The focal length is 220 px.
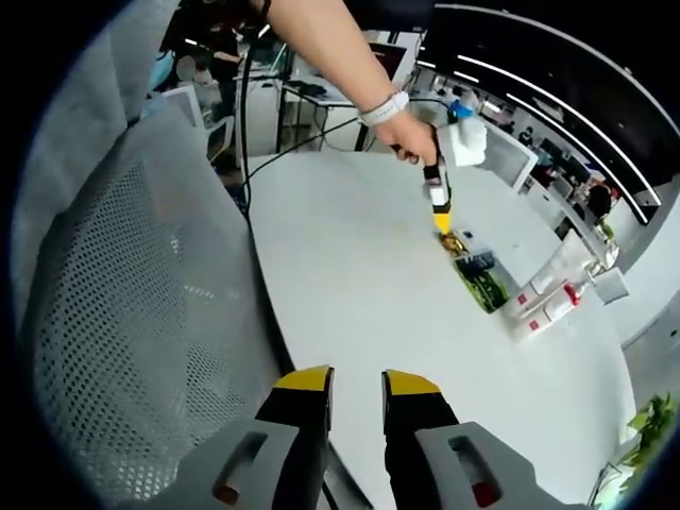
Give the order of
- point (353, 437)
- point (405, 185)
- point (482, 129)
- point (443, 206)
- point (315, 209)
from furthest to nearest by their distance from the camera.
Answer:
1. point (405, 185)
2. point (315, 209)
3. point (443, 206)
4. point (482, 129)
5. point (353, 437)

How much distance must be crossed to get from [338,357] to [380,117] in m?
0.295

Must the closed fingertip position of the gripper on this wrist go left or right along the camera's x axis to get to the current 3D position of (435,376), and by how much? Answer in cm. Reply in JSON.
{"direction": "right", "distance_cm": 8.4}

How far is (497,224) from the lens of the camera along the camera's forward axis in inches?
21.09

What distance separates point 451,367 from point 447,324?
0.062 metres

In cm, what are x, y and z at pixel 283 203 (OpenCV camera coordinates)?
(-12.3, -10.7, 36.3)

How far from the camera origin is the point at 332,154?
53.0 cm

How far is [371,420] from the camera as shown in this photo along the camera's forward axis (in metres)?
0.187

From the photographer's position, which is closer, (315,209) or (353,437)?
(353,437)

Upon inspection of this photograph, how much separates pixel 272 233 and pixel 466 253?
1.147ft

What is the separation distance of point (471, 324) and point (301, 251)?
0.269m

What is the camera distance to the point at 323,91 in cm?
56.2

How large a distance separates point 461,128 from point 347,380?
0.340m

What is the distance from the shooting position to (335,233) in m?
0.345

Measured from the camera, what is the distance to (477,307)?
1.039ft

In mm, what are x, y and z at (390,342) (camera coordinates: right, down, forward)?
(42, 90, 250)

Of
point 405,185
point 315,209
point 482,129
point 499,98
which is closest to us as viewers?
point 482,129

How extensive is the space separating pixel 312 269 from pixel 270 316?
3.24 inches

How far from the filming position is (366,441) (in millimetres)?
171

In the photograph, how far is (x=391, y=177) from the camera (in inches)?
20.37

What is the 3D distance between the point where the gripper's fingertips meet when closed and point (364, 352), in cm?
11.5

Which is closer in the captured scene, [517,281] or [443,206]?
[443,206]

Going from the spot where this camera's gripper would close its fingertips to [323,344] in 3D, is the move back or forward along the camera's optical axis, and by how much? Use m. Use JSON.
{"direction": "forward", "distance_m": 0.103}

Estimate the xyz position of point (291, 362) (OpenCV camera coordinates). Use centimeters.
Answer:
(-6.7, 10.4, 21.9)

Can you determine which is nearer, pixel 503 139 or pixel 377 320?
pixel 377 320

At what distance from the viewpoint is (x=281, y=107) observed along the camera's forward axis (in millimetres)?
1225

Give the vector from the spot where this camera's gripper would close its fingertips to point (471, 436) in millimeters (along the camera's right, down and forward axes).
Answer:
(26, -1, -79)
